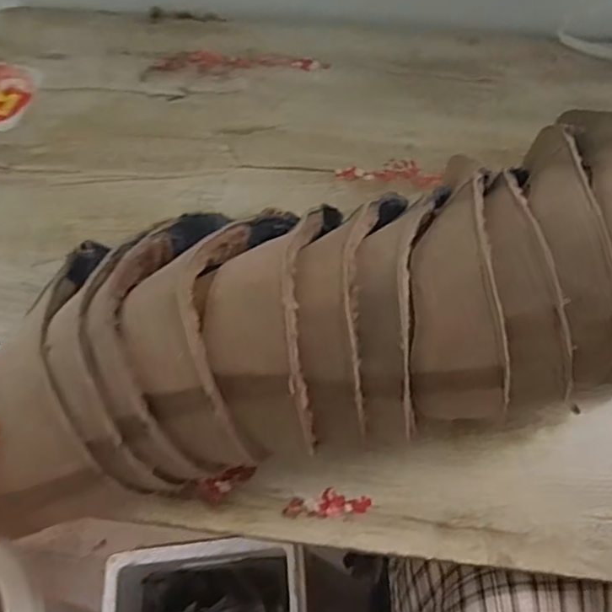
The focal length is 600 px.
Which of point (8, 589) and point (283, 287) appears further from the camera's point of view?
point (8, 589)

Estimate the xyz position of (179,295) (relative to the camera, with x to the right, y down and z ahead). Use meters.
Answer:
(-0.077, -0.006, 0.376)

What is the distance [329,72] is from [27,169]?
352 millimetres

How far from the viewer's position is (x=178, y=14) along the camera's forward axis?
79.6 centimetres

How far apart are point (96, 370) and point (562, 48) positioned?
64.2 centimetres

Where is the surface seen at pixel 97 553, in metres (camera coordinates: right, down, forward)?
(-0.336, 0.404, 0.976)

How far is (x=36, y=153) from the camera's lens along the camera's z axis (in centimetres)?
68.7

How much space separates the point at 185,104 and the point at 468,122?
31.8 centimetres

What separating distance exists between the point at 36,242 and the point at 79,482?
0.311 meters

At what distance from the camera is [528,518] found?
17.25 inches

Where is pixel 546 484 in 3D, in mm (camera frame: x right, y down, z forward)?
(192, 142, 452)

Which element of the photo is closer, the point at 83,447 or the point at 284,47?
the point at 83,447

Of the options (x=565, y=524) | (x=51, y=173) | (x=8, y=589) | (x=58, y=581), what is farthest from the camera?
(x=58, y=581)

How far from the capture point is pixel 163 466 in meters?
0.410

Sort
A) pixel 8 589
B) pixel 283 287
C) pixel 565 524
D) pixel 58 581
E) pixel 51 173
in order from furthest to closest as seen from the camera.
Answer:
pixel 58 581, pixel 51 173, pixel 8 589, pixel 565 524, pixel 283 287

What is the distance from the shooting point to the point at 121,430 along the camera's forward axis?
1.269 ft

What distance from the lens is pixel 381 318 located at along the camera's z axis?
37.3 centimetres

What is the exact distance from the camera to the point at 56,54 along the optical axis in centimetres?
76.9

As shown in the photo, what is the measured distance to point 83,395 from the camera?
15.27 inches

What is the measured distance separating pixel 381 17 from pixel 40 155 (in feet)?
1.422

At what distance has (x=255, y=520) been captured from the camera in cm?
45.7

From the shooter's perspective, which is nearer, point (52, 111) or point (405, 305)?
point (405, 305)

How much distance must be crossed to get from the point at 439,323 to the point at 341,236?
8.8cm
